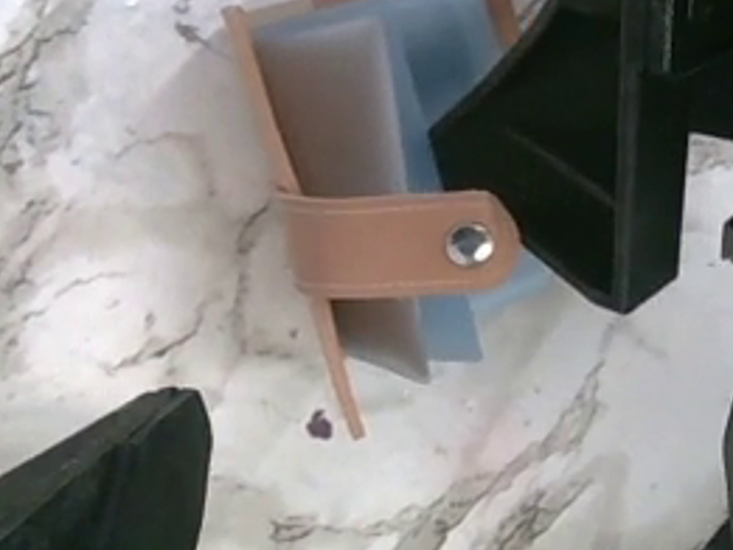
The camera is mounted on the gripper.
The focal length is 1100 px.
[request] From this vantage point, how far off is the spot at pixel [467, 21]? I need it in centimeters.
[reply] 31.8 centimeters.
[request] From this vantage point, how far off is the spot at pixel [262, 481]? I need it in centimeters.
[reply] 34.0 centimeters.
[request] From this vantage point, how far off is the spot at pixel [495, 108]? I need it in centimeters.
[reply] 25.1 centimeters.
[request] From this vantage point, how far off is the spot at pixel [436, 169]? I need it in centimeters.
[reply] 27.8 centimeters.
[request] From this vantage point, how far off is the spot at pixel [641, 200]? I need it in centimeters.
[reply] 21.0 centimeters.
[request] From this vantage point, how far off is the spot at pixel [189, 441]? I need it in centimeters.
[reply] 14.5 centimeters.
